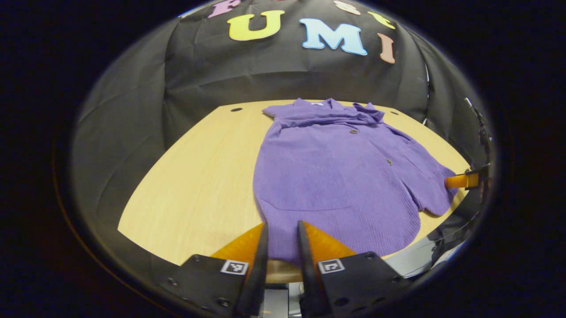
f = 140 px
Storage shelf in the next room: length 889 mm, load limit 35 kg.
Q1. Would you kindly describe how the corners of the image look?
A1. The corners are black because the wide-angle view appears as a rounded area with dark surroundings.

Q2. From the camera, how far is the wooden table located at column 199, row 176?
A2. roughly 24 centimeters

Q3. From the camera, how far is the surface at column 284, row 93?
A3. roughly 73 centimeters

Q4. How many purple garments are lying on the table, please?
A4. One garment

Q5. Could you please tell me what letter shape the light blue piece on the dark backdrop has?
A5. The letter M

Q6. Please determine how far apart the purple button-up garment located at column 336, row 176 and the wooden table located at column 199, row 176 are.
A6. roughly 26 centimeters

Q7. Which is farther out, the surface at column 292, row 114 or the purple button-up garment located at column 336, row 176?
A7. the surface at column 292, row 114

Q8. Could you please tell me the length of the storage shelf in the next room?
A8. The storage shelf in the next room is 889 mm long.

